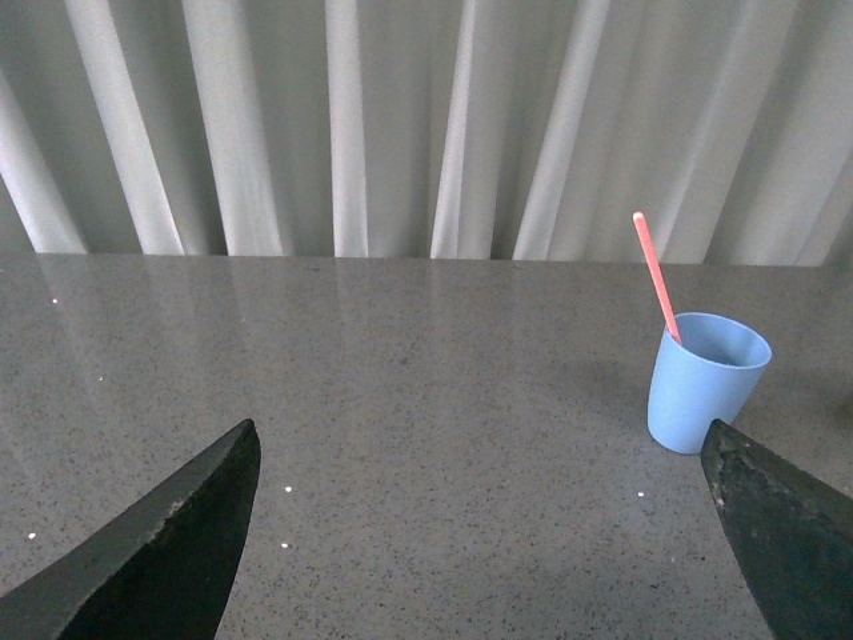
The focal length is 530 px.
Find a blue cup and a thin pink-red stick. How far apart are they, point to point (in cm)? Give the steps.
Blue cup: pixel (707, 376), depth: about 38.9 cm
Thin pink-red stick: pixel (647, 243), depth: about 36.0 cm
Offset in the image plane: about 10.9 cm
Depth offset = 38.9 - 36.0 = 2.9 cm
Total distance = sqrt(offset in the image plane^2 + depth offset^2) = sqrt(10.9^2 + 2.9^2) = 11.3 cm
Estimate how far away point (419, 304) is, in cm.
64.5
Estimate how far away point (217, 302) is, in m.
0.639
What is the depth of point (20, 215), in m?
0.705
